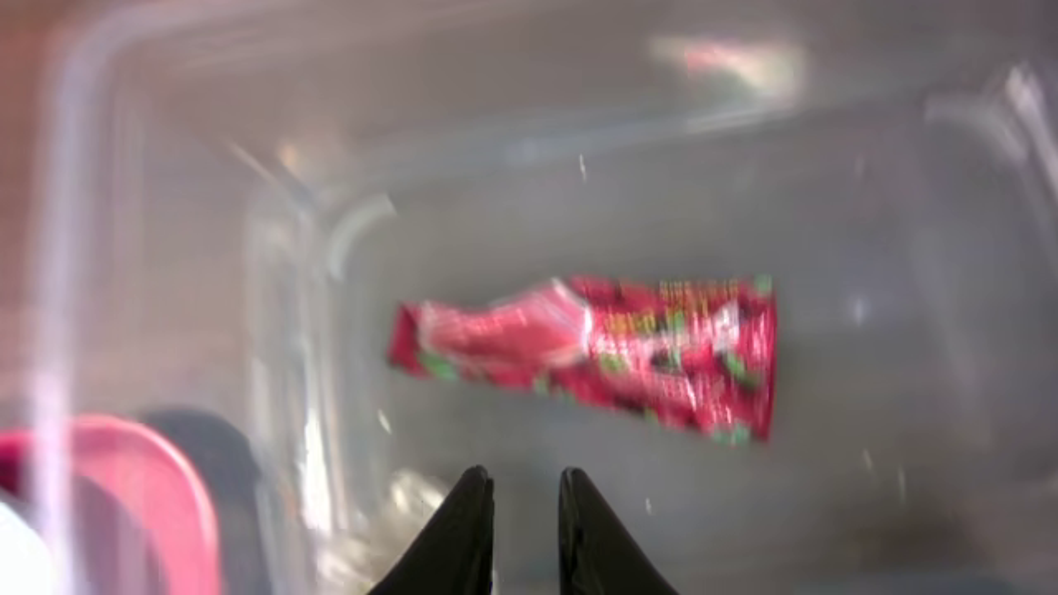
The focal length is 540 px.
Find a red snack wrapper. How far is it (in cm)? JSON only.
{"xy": [595, 356], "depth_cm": 18.6}
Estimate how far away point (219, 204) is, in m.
0.219
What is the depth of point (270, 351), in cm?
20.4
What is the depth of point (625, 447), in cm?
19.1
